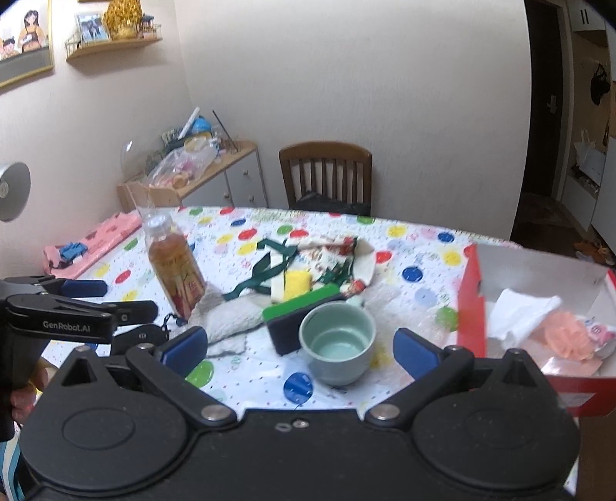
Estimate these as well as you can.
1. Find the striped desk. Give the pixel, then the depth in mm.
Not in view.
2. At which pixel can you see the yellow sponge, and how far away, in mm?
(297, 283), 452 mm
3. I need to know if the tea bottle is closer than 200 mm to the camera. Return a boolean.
False
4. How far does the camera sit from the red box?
309 mm.
